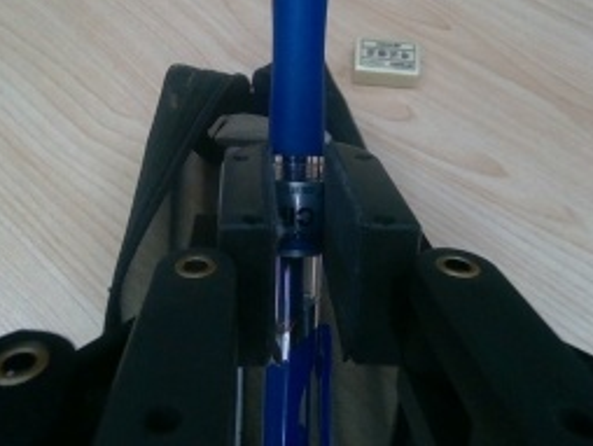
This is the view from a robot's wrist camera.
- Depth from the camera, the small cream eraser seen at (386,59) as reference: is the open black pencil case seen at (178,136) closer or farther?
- closer
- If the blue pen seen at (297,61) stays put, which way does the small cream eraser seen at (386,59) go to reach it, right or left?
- left
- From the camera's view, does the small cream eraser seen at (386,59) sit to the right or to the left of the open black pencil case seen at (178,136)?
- right
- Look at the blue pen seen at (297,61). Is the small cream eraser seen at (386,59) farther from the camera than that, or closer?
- farther
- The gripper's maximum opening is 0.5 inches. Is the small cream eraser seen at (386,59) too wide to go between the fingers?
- yep
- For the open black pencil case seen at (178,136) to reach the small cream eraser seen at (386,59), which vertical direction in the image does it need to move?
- up
